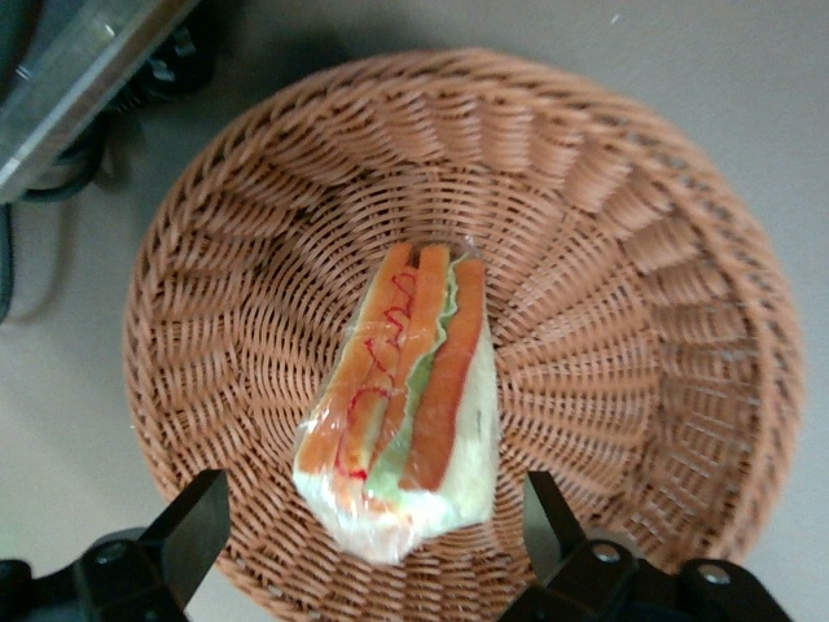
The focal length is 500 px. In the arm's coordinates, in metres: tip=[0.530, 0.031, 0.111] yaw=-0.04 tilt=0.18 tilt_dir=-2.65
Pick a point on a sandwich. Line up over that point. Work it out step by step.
Sandwich: pixel (404, 404)
Where the gripper would land: (380, 478)
Error right in the picture ≈ 0.008 m
Error up in the picture ≈ 0.025 m
Picture right, in the arm's axes = (cos(yaw), sin(yaw)) = (cos(-0.04), sin(-0.04)) = (0.999, -0.040)
Picture up, in the arm's axes = (-sin(yaw), cos(yaw)) = (0.040, 0.999)
Move = error right * picture right + error up * picture up = 0.008 * (0.999, -0.040) + 0.025 * (0.040, 0.999) = (0.009, 0.025) m
Target = tip + move = (0.530, 0.031) + (0.009, 0.025) = (0.539, 0.056) m
Length of the move = sqrt(0.009^2 + 0.025^2) = 0.027 m
Already lined up (within 0.02 m)? 0.027 >= 0.02, so no
